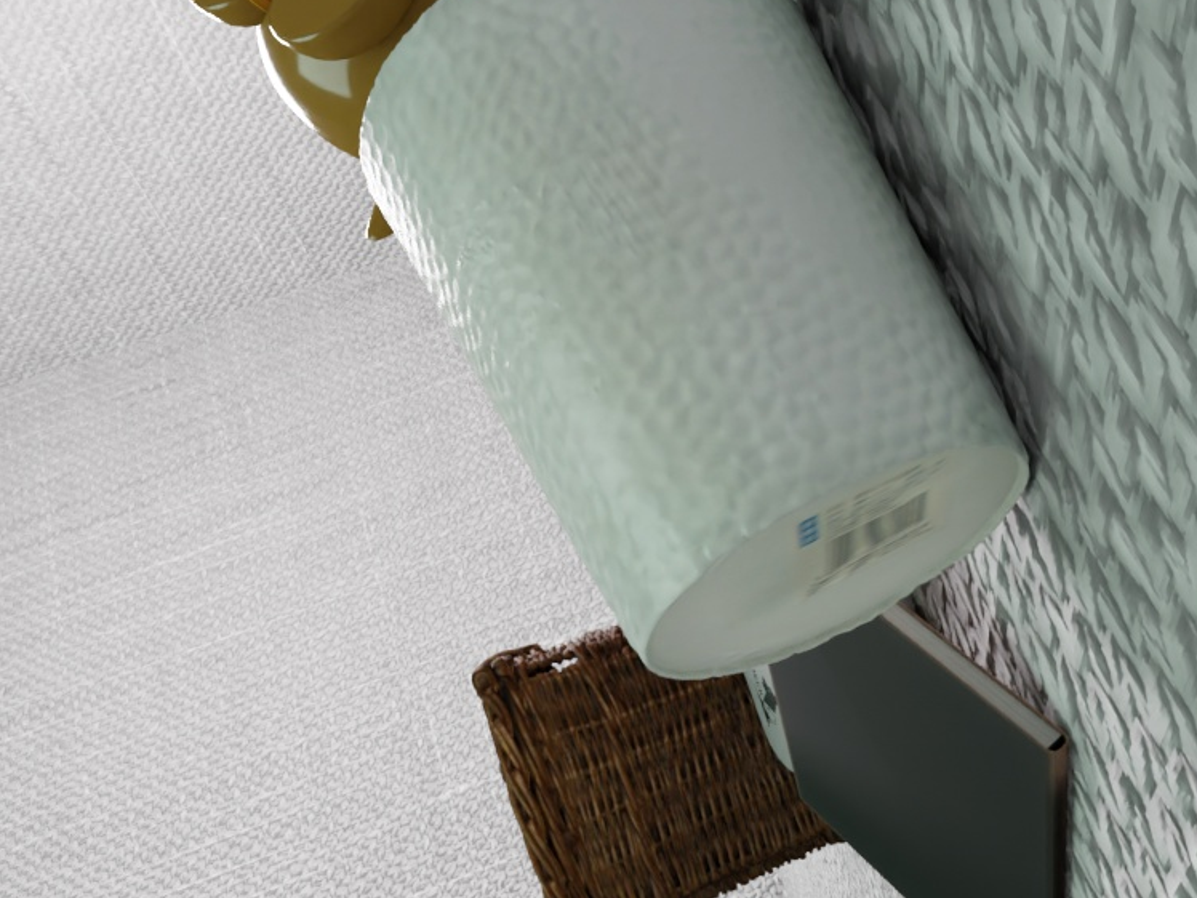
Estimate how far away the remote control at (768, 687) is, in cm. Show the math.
Edge pixels: (747, 691), (916, 615)
Real size across the line of sight ≈ 7.7 cm
Apparent size = √((916 - 747)² + (691 - 615)²) = 185 px
Focal length ≈ 1470 px
Depth = focal length · real size / apparent size = 1470 · 7.7 / 185 = 61.2 cm
